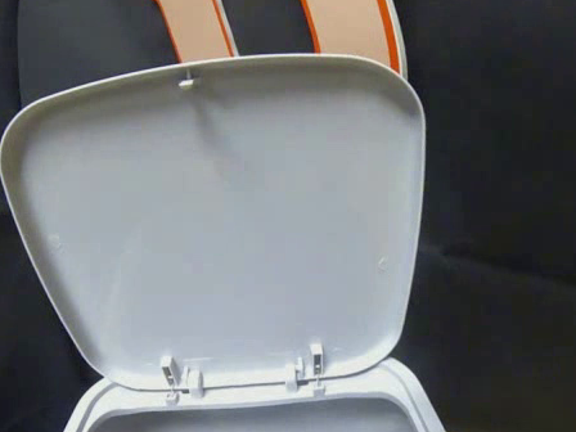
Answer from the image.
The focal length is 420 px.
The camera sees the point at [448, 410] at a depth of 0.462 m.
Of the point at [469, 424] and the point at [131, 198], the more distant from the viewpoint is the point at [469, 424].
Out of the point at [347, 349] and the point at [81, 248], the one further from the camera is the point at [347, 349].
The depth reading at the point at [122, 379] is 0.289 m.
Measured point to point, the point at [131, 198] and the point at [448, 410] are 0.485 m apart.
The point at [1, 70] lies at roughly 0.422 m from the camera.
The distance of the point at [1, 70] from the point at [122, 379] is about 0.478 m.
